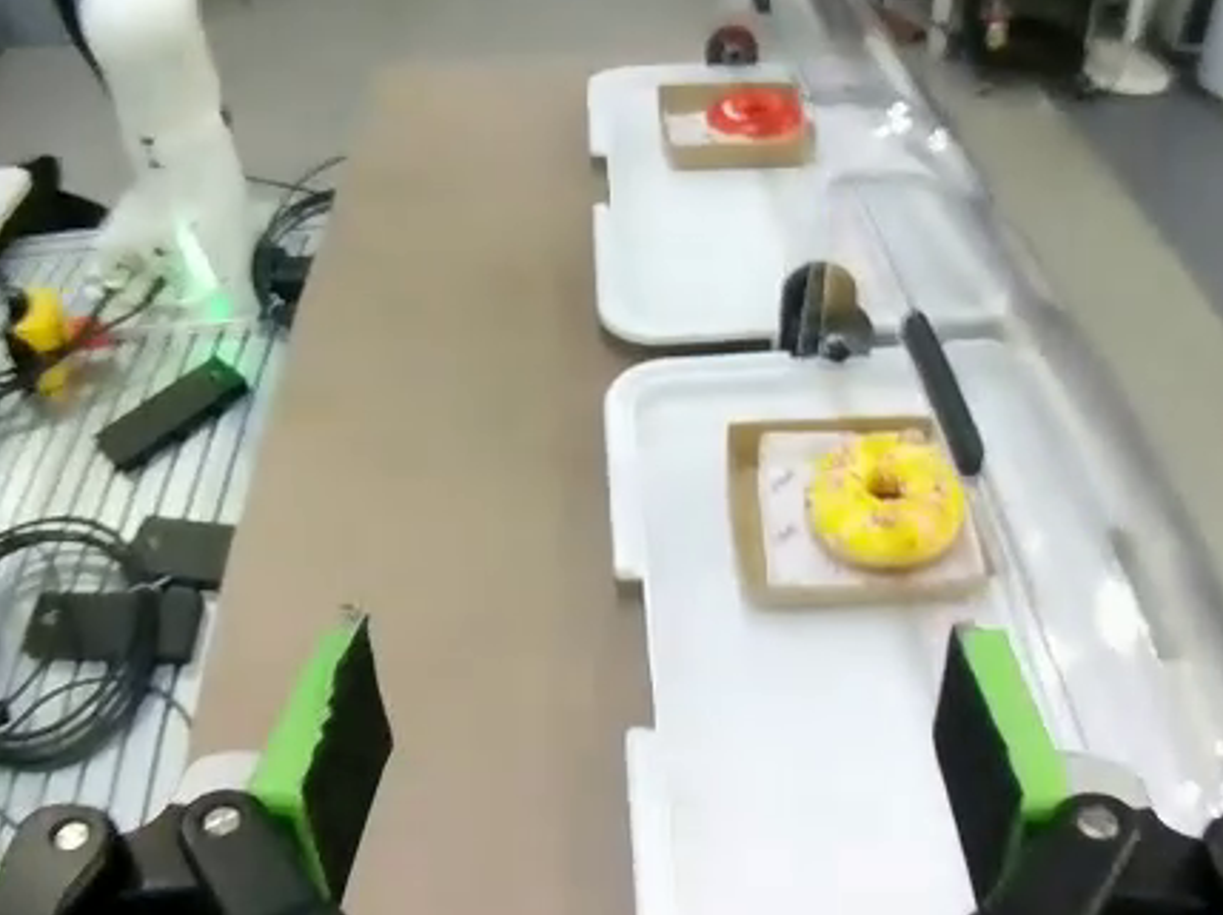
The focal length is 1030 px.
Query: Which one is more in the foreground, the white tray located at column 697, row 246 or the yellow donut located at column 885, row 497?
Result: The yellow donut
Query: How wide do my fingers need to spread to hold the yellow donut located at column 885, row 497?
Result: Around 9.2 cm
